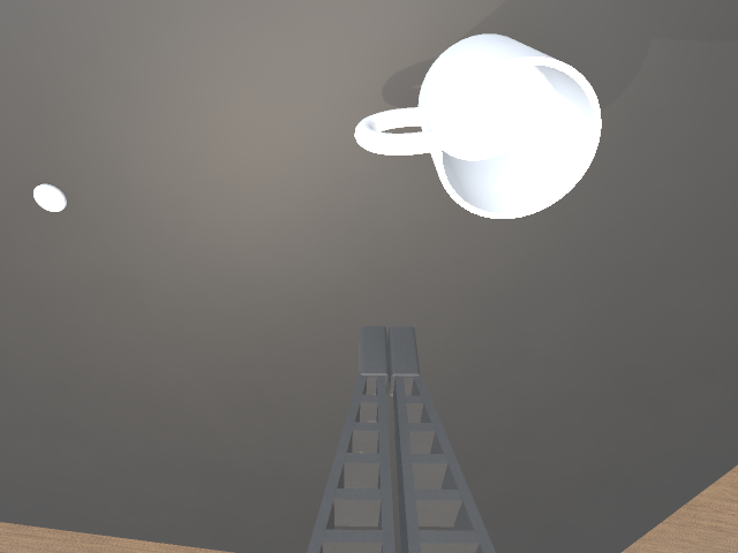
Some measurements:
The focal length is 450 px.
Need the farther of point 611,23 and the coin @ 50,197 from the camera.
coin @ 50,197
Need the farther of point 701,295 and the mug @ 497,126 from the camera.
point 701,295
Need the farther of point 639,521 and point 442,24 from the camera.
point 639,521
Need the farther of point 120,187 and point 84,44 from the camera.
point 120,187
